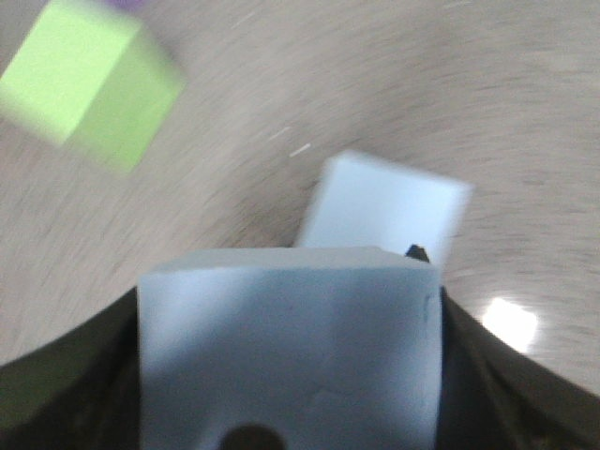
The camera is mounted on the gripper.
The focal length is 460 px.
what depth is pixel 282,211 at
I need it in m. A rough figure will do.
Roughly 0.27 m from the viewpoint.
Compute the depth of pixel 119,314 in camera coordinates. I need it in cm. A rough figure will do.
9 cm or so.
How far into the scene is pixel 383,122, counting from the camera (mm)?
The camera is 267 mm from pixel 383,122.
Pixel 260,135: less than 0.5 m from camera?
Yes.
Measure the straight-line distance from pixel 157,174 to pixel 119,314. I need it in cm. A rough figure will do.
Roughly 21 cm.
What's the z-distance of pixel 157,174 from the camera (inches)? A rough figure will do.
That's 11 in.
